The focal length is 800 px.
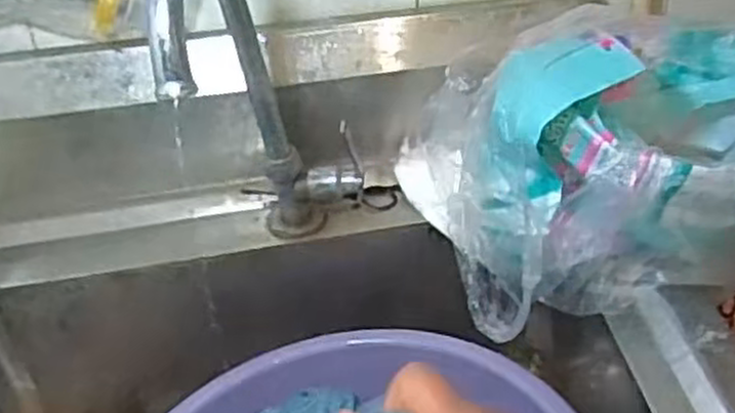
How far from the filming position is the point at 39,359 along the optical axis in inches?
26.80

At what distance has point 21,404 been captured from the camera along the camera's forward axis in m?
0.685

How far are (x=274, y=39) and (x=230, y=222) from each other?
154 mm

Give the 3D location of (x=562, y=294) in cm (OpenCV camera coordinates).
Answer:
(14.7, 6.5, 58.7)

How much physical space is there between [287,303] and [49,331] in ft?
0.609

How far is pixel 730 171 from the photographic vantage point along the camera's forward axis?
481 millimetres

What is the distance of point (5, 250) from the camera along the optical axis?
0.672 meters

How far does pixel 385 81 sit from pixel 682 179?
264mm

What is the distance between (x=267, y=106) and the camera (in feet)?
1.908

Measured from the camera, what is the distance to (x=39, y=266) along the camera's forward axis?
25.69 inches

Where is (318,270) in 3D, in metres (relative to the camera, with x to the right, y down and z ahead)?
(-0.037, 0.050, 0.659)

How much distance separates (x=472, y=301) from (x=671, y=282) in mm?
149

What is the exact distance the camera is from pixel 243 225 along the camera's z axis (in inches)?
26.12

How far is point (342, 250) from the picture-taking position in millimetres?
656

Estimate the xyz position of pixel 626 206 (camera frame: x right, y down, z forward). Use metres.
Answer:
(0.168, 0.000, 0.497)

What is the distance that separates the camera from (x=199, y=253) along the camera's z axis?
639 millimetres

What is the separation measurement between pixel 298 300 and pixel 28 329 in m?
0.207

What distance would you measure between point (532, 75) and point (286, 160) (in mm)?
203
